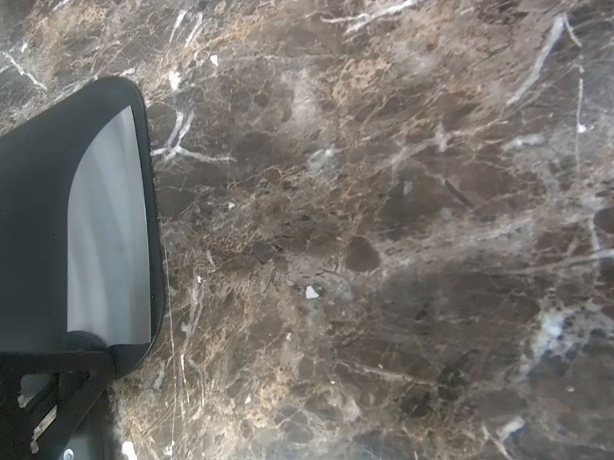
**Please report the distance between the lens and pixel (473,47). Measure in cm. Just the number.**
20.2

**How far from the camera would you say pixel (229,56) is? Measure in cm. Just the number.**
23.6

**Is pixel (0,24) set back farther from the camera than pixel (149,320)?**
yes

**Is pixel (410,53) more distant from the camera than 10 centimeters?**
yes

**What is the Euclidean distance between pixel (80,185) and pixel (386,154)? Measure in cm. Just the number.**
19.3

